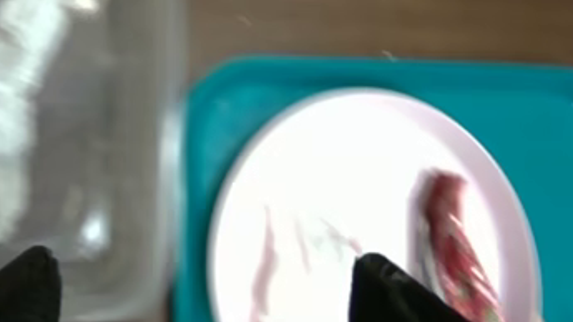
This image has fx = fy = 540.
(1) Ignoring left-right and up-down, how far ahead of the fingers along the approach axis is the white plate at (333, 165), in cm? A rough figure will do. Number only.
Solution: 18
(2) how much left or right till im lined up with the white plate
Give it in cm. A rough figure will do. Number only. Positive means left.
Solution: -7
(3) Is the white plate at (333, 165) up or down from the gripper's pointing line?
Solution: down
